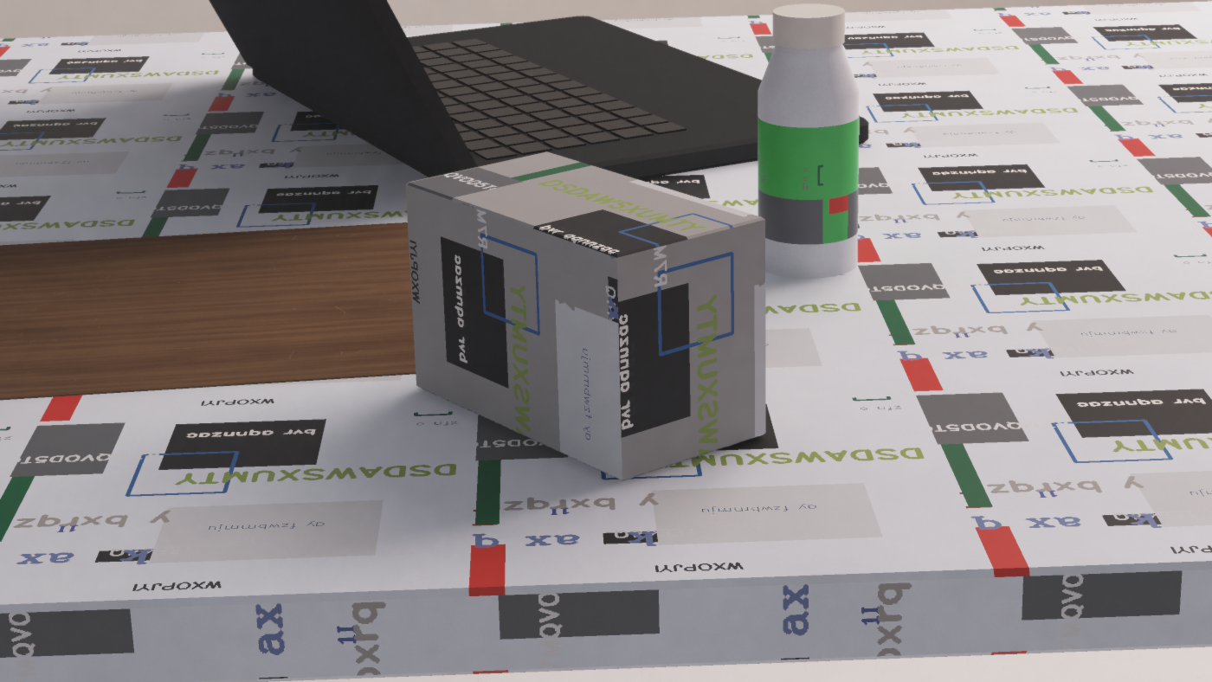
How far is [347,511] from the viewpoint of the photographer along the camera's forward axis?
0.773m

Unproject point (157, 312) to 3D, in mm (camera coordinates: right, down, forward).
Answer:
(-186, -12, 974)

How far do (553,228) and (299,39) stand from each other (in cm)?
47.4

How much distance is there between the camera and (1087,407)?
33.32 inches

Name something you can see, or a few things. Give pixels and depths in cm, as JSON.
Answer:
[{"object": "box", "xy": [589, 310], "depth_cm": 78.1}, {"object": "laptop", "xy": [501, 88], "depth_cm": 129.0}]

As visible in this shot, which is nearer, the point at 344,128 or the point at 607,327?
the point at 607,327

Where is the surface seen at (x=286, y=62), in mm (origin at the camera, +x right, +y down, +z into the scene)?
(-175, -153, 1292)

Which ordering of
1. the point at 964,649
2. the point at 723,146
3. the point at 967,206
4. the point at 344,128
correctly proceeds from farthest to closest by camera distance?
the point at 344,128
the point at 723,146
the point at 967,206
the point at 964,649

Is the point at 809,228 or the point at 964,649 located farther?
the point at 809,228

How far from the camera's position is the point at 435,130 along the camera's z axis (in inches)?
43.36

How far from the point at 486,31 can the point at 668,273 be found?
69.0cm

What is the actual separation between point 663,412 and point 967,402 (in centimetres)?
12.7

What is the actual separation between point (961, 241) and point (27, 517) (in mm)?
452

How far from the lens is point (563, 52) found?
4.527ft

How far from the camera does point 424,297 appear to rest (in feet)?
2.828

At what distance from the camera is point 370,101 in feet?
3.862

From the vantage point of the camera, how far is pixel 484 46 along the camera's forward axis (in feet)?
4.582

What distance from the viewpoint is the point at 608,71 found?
4.360ft
